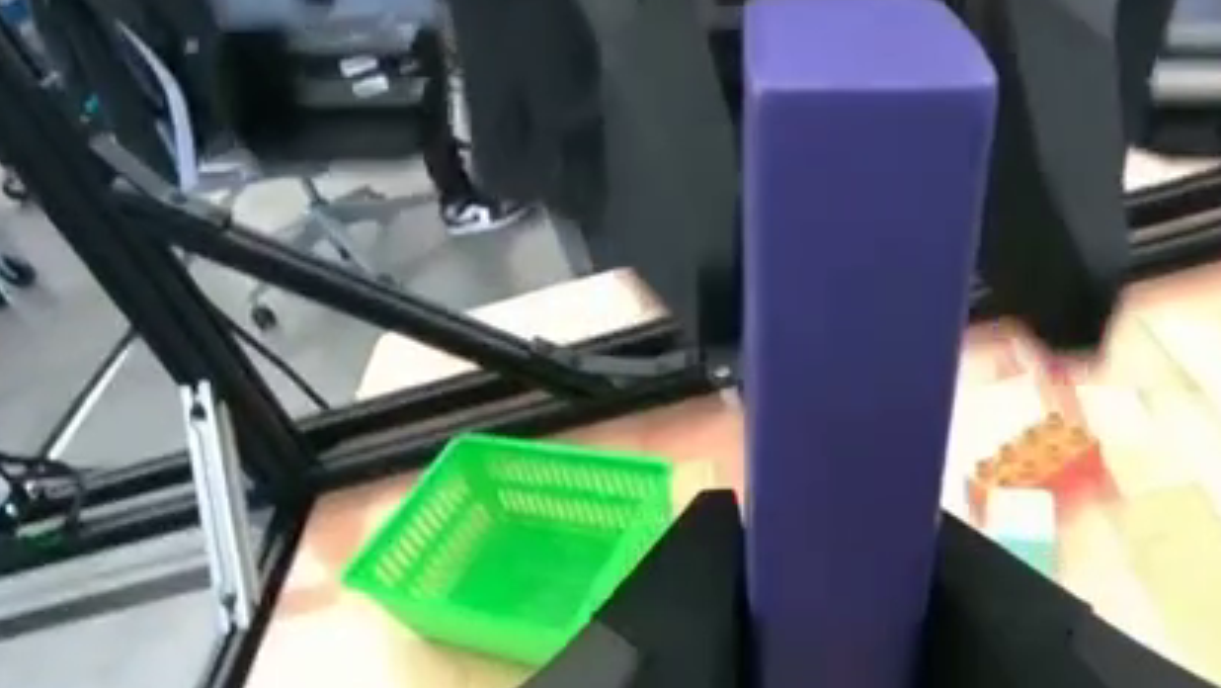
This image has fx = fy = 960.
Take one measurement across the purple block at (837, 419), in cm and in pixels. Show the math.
Actual size ≈ 1.5 cm
Edges: (748, 419), (949, 419)
Size in the image = 949 - 748 = 201 px
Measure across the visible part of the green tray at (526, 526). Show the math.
Actual size ≈ 12.1 cm
Edges: (432, 636), (588, 449)
Size in the image = sqrt((588 - 432)^2 + (636 - 449)^2) = 244 px
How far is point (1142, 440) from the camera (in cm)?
48.7
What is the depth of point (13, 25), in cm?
47.3
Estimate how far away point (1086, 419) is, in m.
0.508
